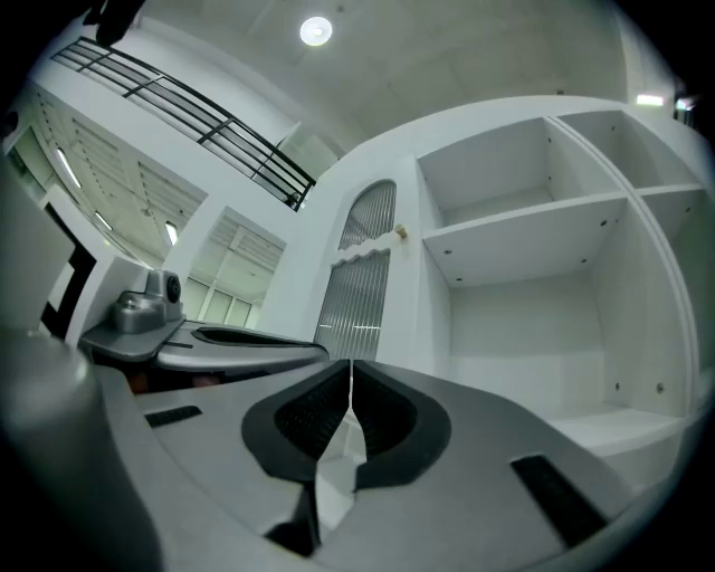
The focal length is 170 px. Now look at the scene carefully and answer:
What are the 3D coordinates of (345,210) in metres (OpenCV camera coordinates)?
(-0.028, -0.234, 0.532)

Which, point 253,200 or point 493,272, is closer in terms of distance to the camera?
point 493,272

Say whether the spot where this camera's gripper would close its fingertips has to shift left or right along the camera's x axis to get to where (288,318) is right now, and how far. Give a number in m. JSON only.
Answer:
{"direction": "left", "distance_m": 0.416}

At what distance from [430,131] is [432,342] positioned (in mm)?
1422

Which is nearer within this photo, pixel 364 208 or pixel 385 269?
pixel 385 269

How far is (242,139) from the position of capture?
1.575m

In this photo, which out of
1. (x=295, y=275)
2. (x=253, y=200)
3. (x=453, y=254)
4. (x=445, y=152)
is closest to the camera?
(x=453, y=254)

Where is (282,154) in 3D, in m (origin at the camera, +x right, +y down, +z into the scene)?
(-1.040, -1.838, 2.004)

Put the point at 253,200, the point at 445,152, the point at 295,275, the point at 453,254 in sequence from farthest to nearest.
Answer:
the point at 253,200, the point at 295,275, the point at 445,152, the point at 453,254

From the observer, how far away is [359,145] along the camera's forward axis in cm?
190.7

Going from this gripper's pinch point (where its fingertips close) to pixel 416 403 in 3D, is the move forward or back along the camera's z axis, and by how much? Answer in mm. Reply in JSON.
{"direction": "back", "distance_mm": 48}

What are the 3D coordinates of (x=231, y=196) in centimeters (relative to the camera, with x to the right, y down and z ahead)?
(-122.9, -86.3, 138.0)

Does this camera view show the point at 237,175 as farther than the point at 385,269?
Yes

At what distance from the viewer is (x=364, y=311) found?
0.313 meters

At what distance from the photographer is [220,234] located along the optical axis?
205.0 centimetres

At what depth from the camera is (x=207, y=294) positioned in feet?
14.260

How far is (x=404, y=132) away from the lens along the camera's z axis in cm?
119.5

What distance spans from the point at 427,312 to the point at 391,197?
0.994 ft

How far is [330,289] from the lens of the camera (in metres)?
0.410

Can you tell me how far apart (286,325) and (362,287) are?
0.864m

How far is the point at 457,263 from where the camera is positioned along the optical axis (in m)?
0.335

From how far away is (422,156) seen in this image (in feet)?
1.340

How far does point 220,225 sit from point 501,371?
9.280 ft

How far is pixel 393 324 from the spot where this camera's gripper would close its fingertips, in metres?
0.161

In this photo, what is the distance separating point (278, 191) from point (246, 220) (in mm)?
754

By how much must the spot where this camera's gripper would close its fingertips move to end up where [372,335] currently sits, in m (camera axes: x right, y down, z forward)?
(0.038, 0.038, 0.170)

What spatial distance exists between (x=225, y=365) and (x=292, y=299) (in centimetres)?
112.8
